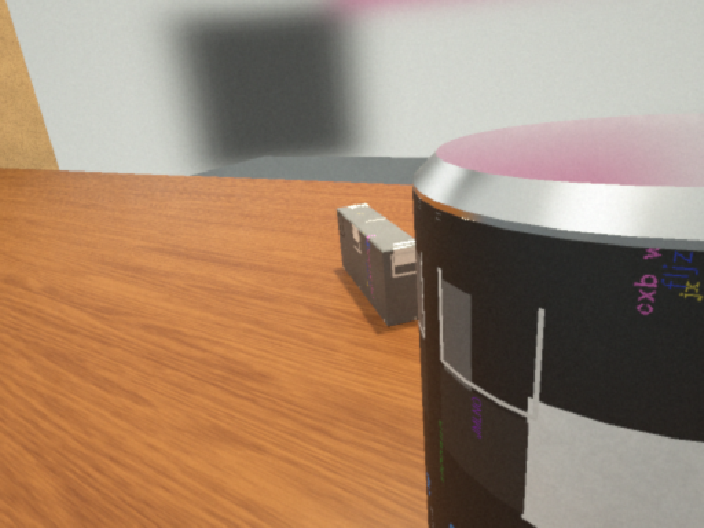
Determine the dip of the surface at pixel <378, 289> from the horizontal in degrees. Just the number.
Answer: 90
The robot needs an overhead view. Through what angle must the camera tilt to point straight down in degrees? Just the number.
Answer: 69
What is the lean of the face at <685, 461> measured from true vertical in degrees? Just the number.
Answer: 0
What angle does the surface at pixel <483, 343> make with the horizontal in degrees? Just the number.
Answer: 90
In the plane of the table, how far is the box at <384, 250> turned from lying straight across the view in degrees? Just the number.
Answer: 74
